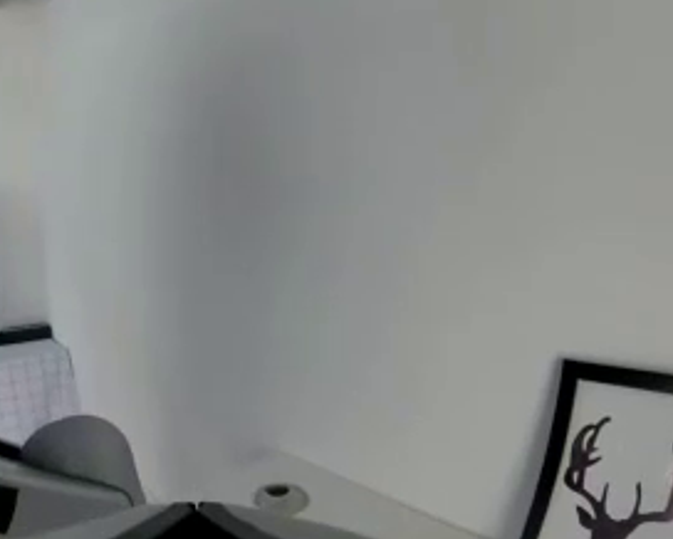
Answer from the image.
I need the depth offset of the spot at (204, 72) relative to the spot at (382, 292), please. In metres, please.
0.184
How far is the spot at (317, 280) to the spot at (382, 292), in metres?
0.092
Compare the depth of the spot at (320, 426) and the spot at (535, 174); which is closer to the camera?
spot at (535, 174)
Tell me how far into the scene the spot at (275, 164) sits, measured from the camera. In metres, please.
0.525
